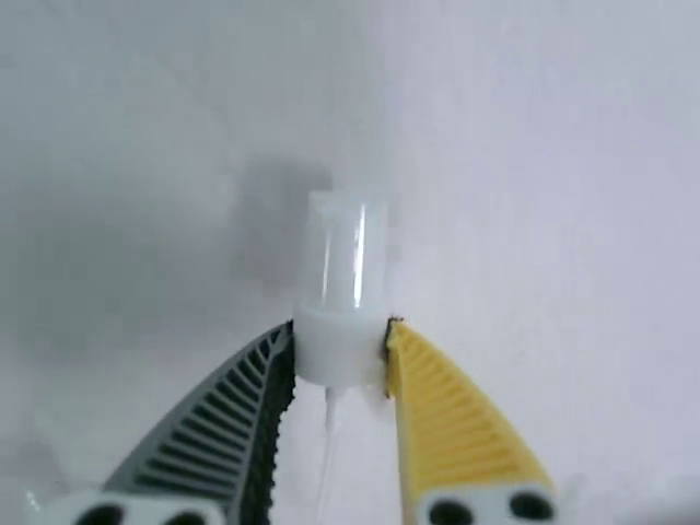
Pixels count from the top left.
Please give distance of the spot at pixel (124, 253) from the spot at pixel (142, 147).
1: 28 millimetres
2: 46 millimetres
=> 1
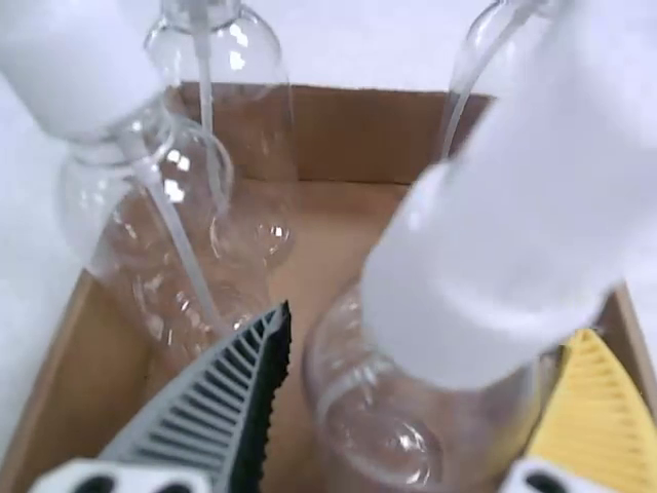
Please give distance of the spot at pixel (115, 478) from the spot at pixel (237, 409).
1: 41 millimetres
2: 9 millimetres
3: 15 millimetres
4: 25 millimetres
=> 4
